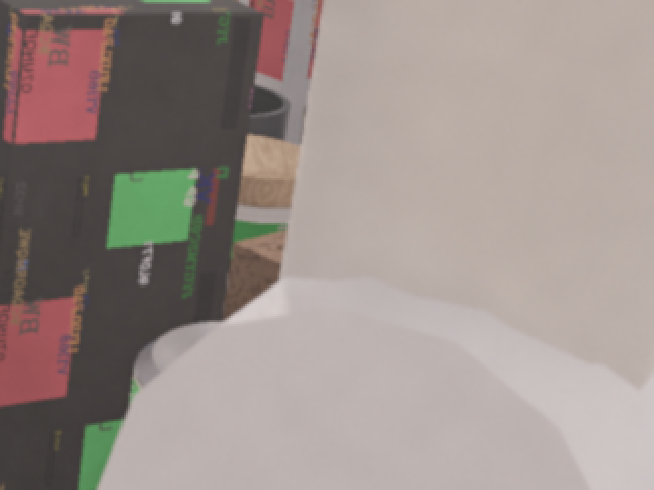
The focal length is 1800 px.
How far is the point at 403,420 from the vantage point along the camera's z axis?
0.814 ft

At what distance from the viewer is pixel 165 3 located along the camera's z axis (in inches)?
23.83

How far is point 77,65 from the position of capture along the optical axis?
57.8 centimetres

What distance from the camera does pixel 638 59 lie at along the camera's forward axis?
0.805 ft
